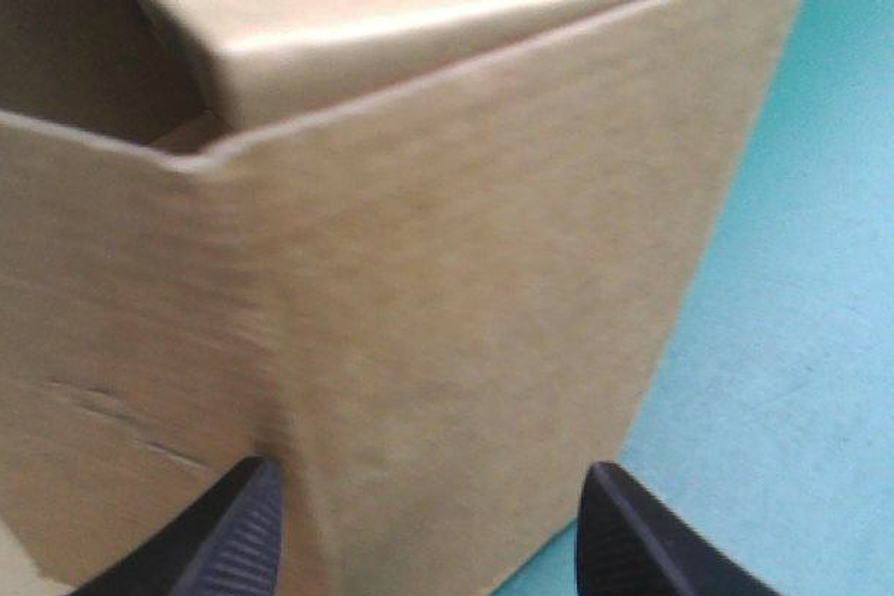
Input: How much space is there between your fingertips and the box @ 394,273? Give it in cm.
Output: 4
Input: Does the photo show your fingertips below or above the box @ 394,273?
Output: below
